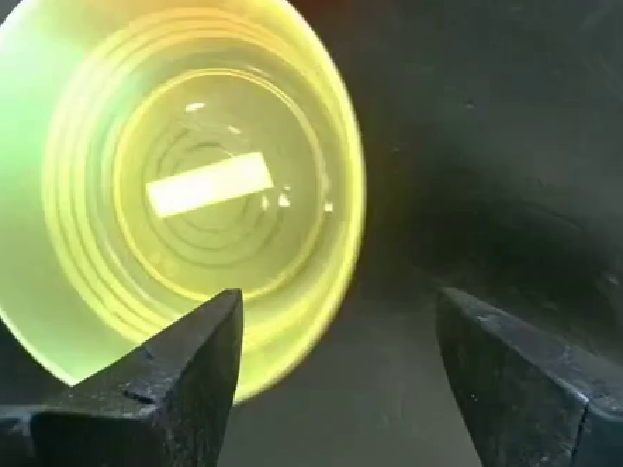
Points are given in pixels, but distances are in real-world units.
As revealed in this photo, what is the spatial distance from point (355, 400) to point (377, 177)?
2.93 inches

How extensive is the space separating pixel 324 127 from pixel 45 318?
10.3 cm

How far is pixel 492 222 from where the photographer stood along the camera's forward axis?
0.137 meters

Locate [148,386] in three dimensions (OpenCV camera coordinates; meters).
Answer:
(-0.022, 0.021, 0.062)

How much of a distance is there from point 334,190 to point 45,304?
96 mm

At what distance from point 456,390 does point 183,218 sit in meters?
0.107

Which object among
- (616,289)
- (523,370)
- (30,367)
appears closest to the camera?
(523,370)

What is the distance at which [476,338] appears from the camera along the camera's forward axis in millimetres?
87

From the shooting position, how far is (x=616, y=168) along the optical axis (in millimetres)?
127

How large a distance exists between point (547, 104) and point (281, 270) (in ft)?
0.309

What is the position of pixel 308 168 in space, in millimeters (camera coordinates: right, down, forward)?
(-1, -21, 148)

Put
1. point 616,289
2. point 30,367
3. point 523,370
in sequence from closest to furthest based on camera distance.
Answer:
point 523,370 → point 616,289 → point 30,367

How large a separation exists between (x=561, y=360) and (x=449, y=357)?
30 millimetres

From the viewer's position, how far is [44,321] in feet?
0.442

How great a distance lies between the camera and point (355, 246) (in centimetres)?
10.7

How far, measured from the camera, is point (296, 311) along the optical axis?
144 millimetres

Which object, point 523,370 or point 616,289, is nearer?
point 523,370

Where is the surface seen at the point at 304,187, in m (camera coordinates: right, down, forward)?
(-0.002, -0.015, 0.149)

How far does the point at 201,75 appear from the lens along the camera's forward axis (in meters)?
0.153

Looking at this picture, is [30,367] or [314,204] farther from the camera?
[30,367]

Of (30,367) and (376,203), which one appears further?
(30,367)

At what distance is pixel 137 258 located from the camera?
165 millimetres

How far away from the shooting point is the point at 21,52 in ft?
0.418
